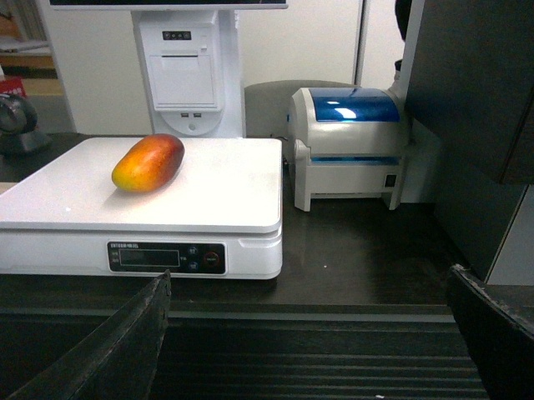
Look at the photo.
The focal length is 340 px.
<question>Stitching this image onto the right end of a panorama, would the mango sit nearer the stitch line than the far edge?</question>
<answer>yes</answer>
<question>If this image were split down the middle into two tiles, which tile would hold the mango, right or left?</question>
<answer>left</answer>
